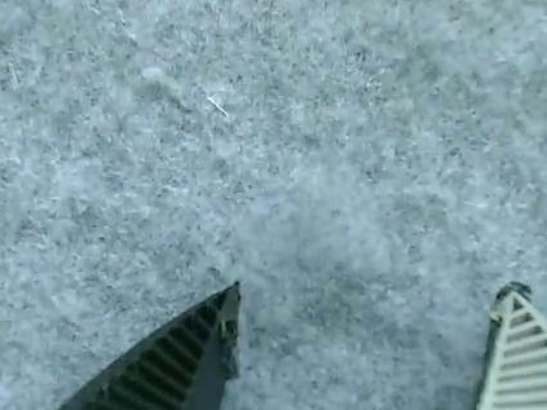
- viewer distance to the surface at (x=140, y=399): 0.096 m
- viewer distance to the surface at (x=250, y=404): 0.131 m
- viewer distance to the surface at (x=164, y=330): 0.112 m
- viewer distance to the surface at (x=64, y=54): 0.138 m
- viewer distance to the surface at (x=308, y=272): 0.131 m
- viewer distance to the surface at (x=454, y=260): 0.129 m
